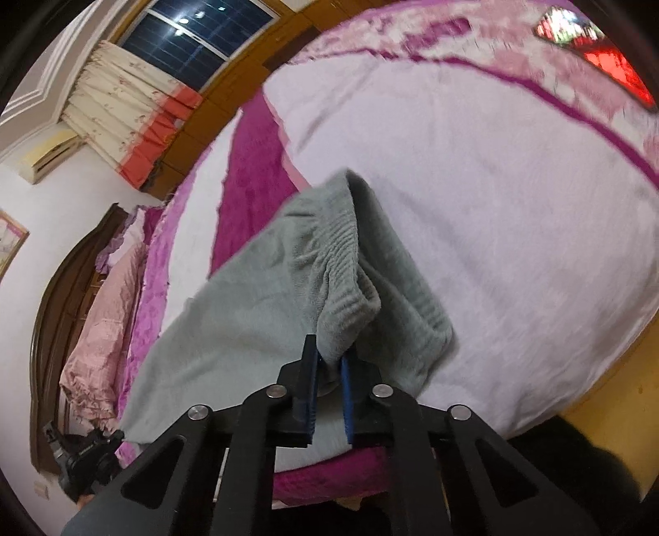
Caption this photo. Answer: A gripper pinches grey cloth on a colourful bed.
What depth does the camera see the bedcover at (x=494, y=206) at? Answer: 106 millimeters
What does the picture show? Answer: A black gripper is holding a grey piece of fabric over a bed with a pink, white and purple cover, in a room with a curtained window.
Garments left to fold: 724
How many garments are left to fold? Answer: 724 garments
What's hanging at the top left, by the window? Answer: A cream and coral curtain
